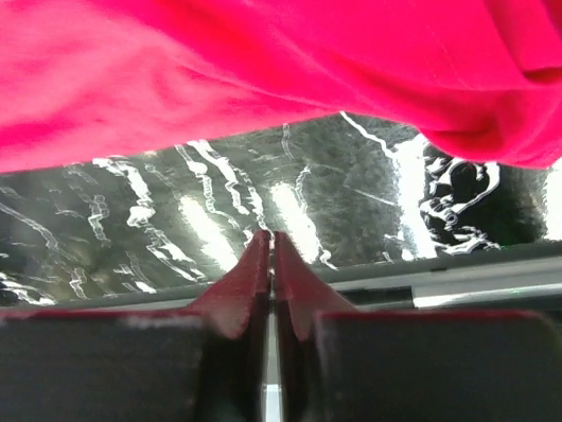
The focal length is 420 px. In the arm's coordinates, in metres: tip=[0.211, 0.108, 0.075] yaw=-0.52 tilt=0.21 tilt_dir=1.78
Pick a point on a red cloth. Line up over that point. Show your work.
Red cloth: pixel (88, 41)
Spot straight below the gripper: (291, 133)
Offset right in the picture: about -0.082 m
Offset up in the picture: about 0.048 m
Picture right, in the arm's axes = (cos(yaw), sin(yaw)) = (cos(-0.52), sin(-0.52)) = (0.868, -0.497)
Picture up, in the arm's axes = (-sin(yaw), cos(yaw)) = (0.497, 0.868)
Move = offset right * picture right + offset up * picture up = -0.082 * (0.868, -0.497) + 0.048 * (0.497, 0.868) = (-0.047, 0.082) m
Goal = tip + move = (0.211, 0.108) + (-0.047, 0.082) = (0.164, 0.190) m
Distance to move = sqrt((-0.047)^2 + 0.082^2) = 0.095 m
Lined up already (within 0.02 m)? 0.095 >= 0.02, so no
